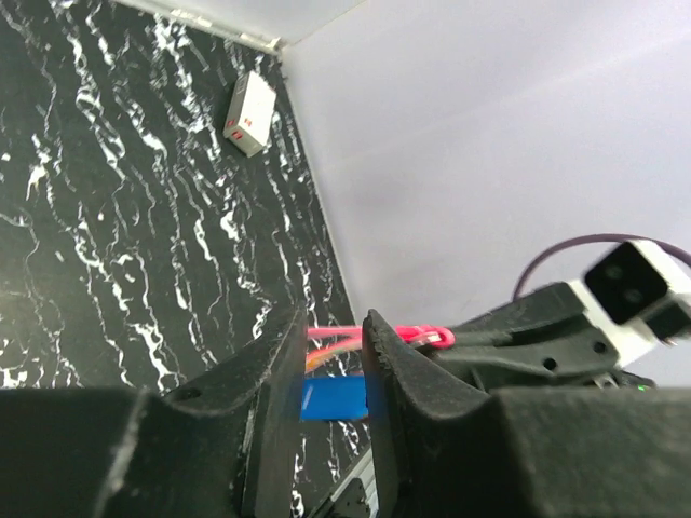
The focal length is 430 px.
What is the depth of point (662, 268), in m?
0.24
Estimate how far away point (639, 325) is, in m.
0.25
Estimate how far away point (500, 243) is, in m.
0.68
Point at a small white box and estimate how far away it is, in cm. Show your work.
Pixel: (251, 112)
Opposite edges: (229, 108), (271, 118)
Size in pixels = √((271 - 229)² + (118 - 108)²) = 43 px
Physical size ≈ 6.2 cm
Distance = focal length × physical size / size in pixels = 430 × 6.2 / 43 = 62.0 cm
